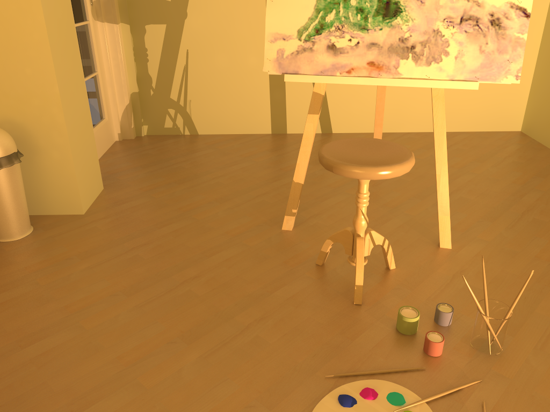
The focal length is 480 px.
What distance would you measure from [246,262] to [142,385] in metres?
0.75

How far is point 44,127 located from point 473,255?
6.88 feet

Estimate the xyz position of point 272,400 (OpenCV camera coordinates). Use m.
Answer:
(-0.01, 0.57, 1.40)

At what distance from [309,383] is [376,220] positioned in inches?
45.6

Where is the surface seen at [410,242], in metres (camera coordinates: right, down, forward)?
(0.63, 0.17, 2.23)

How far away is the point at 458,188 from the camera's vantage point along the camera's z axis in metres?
2.79

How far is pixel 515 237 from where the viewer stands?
7.42ft

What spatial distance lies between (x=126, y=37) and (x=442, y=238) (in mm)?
2606

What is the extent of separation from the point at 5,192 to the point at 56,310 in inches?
28.1

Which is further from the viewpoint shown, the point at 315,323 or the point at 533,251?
the point at 533,251

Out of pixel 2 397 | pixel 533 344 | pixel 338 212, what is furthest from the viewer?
pixel 338 212

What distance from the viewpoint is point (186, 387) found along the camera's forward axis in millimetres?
1450

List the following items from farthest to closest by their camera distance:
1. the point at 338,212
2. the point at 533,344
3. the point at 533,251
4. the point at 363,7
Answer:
the point at 338,212
the point at 533,251
the point at 363,7
the point at 533,344

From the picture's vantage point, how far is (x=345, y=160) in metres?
1.68

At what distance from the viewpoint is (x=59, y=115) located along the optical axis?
228 cm

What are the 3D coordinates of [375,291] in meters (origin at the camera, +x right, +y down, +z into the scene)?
(0.40, 0.34, 1.88)

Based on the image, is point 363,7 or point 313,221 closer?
point 363,7

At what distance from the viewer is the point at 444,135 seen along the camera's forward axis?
2056 millimetres

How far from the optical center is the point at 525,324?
1700 millimetres

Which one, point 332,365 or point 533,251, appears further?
point 533,251

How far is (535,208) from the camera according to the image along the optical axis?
2.55 meters

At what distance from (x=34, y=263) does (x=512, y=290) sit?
2.01m

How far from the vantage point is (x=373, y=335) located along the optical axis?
1655 mm
